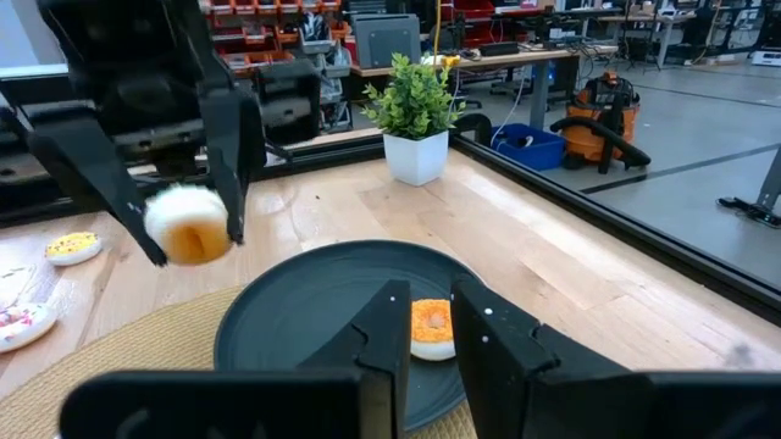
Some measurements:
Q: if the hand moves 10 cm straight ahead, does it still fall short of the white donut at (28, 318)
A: yes
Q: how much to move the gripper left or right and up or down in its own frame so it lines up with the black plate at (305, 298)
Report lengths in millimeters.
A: left by 83 / down by 119
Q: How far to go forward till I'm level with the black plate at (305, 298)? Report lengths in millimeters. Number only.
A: 189
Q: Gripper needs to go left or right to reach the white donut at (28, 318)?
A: left
